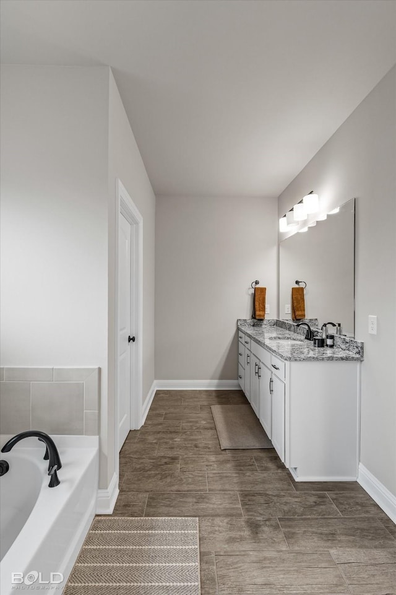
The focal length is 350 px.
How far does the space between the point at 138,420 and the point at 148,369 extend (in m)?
0.80

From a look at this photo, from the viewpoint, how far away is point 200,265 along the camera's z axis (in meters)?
4.75

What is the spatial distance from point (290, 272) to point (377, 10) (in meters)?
2.75

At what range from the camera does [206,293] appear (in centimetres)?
476

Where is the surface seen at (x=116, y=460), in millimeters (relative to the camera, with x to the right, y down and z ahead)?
(-531, 1066, 2311)

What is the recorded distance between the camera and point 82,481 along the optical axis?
69.9 inches

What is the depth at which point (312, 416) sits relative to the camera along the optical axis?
8.02 feet

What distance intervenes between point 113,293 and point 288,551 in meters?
1.69

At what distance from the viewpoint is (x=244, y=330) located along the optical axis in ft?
14.0

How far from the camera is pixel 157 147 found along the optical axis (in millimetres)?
3248

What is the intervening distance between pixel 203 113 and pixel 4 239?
5.51 ft

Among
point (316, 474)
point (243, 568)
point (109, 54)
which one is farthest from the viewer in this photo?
point (316, 474)

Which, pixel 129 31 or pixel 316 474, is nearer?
pixel 129 31

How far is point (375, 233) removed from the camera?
229cm

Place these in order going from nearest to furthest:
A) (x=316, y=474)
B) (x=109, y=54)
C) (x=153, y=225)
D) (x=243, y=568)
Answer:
(x=243, y=568) < (x=109, y=54) < (x=316, y=474) < (x=153, y=225)

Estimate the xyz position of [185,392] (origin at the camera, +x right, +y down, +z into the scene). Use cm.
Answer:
(-17, 125, 467)

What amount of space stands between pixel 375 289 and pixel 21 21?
246 cm

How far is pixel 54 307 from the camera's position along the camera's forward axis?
2.07 metres

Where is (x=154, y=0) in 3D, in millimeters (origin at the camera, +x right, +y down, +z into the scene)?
(-197, -1356, 1619)

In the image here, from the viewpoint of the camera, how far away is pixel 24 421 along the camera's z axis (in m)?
2.04

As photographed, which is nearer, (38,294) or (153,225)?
(38,294)

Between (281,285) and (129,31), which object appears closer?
(129,31)

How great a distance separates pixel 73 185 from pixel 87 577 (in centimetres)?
198
